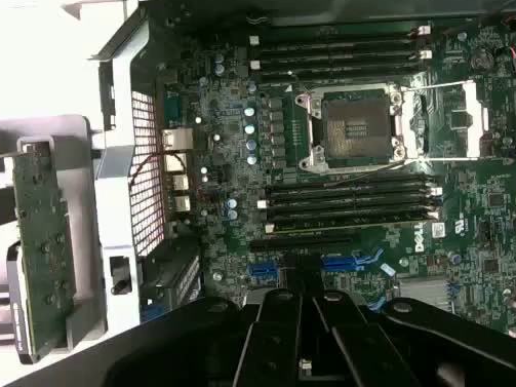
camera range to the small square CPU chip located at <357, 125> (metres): 0.354
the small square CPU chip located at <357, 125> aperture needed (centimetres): 5.8
